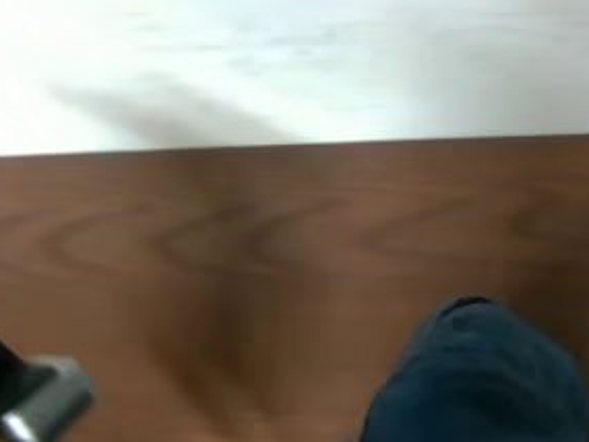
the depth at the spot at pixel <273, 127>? 25.7 in
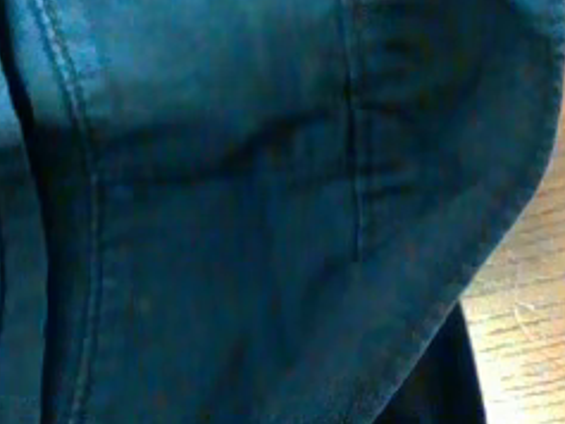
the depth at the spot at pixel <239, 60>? 6.6 in
